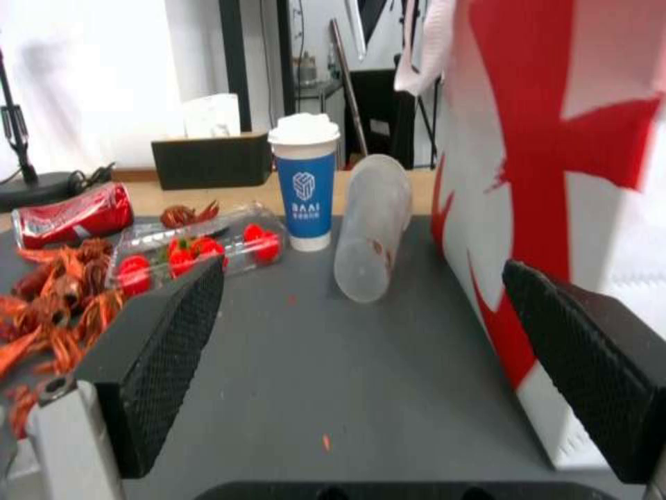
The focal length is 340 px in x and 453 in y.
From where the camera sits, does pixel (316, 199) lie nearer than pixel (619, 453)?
no
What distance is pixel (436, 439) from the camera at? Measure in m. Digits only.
0.220
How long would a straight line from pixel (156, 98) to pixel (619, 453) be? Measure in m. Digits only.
0.841
